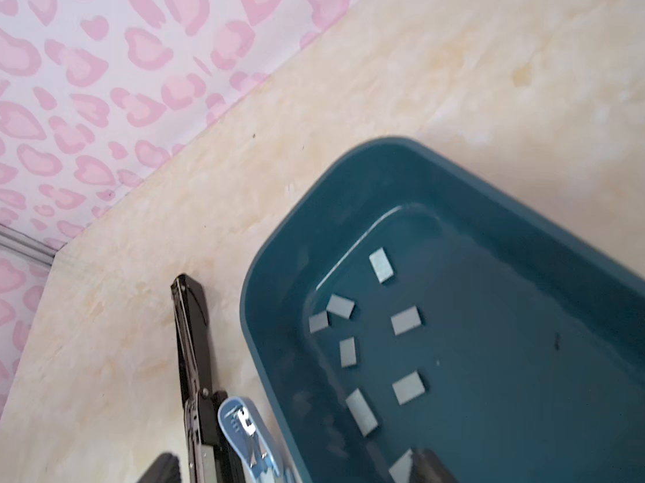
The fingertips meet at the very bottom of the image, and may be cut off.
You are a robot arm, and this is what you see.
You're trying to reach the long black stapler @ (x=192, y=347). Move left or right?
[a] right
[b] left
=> b
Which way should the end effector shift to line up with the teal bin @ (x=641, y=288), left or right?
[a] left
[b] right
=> b
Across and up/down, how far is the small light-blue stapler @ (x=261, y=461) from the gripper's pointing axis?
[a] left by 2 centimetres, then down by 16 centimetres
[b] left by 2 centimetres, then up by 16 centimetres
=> a
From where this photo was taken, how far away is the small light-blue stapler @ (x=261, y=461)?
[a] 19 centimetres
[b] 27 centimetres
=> b
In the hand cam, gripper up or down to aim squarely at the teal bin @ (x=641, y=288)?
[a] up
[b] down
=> a
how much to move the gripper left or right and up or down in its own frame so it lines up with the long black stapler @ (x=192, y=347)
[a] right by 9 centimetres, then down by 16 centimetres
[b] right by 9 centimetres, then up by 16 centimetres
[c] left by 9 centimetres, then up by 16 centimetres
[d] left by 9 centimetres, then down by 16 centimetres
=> d
